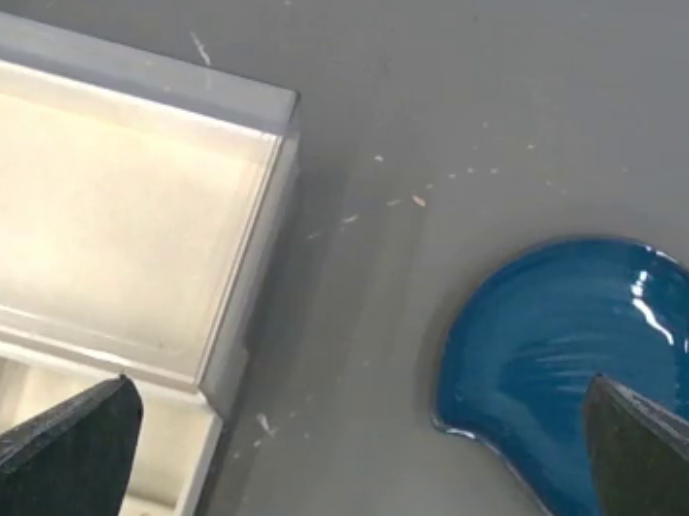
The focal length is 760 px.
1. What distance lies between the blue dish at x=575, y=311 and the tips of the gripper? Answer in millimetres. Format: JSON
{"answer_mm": 271}
